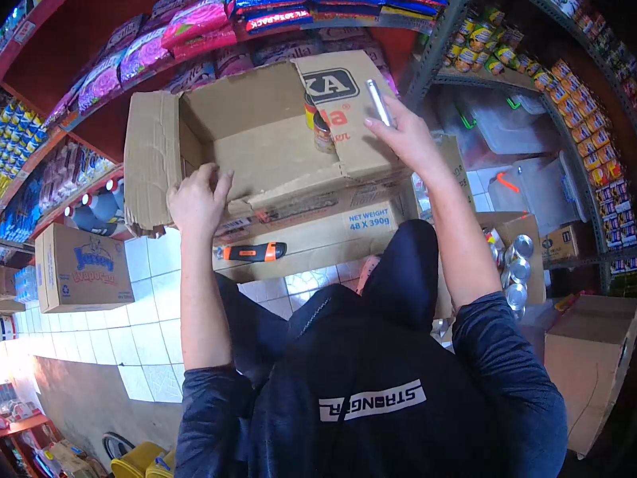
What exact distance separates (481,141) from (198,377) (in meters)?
1.231

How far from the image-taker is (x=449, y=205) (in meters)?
0.276

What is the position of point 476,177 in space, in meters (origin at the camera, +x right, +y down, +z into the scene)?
(0.786, -0.305, 0.998)

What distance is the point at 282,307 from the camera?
846mm

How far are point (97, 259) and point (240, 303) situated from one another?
0.736 metres

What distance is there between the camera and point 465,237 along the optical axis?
268 mm

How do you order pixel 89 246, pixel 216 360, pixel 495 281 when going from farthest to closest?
pixel 89 246 > pixel 216 360 > pixel 495 281

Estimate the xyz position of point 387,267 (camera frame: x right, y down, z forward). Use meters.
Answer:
(0.171, 0.070, 0.584)

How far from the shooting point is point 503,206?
2.731ft

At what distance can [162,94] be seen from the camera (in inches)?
14.05

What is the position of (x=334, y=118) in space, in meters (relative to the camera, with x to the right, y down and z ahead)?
(0.029, -0.211, 0.390)

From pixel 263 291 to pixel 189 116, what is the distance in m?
0.659

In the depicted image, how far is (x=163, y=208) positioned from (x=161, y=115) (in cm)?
20.0

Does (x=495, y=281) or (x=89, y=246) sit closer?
(x=495, y=281)

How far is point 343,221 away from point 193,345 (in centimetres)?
40.6

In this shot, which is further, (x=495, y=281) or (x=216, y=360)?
(x=216, y=360)

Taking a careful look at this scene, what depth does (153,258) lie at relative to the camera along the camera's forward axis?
0.915 meters

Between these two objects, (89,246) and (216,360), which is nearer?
(216,360)

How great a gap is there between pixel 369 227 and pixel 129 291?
3.439 feet

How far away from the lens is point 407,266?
1.724 feet

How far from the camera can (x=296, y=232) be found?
1.850 ft

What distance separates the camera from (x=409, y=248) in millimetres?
532

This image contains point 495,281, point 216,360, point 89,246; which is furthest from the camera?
point 89,246
